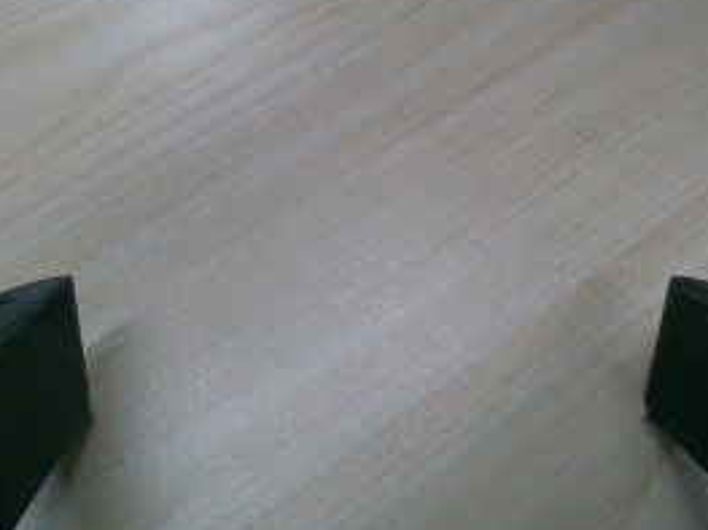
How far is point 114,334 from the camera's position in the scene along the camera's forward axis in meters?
0.110

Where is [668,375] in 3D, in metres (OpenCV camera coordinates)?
(0.050, 0.017, 0.097)

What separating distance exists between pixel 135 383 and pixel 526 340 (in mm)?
75

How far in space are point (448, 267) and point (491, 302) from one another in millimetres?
11

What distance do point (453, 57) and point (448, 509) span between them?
102 mm

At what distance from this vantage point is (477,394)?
11.0 centimetres

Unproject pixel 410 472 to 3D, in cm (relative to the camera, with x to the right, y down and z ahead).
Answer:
(0.9, 3.6, 10.2)

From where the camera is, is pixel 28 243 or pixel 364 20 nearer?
pixel 28 243

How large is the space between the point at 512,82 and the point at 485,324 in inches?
2.44

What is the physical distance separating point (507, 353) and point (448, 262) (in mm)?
21

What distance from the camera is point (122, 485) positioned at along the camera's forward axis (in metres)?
0.098

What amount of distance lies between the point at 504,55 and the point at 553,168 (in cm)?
3.4

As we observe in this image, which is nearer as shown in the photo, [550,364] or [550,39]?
[550,364]

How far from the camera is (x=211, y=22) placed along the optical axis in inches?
5.67

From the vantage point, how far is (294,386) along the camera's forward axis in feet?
0.352

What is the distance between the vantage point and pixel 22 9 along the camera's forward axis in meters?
0.142

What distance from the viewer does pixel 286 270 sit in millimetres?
117

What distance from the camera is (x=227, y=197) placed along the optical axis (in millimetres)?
124

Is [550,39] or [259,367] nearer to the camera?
[259,367]

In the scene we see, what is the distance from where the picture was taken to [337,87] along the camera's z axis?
0.454 feet

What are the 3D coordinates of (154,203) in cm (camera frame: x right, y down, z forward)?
(-4.3, -1.3, 12.2)
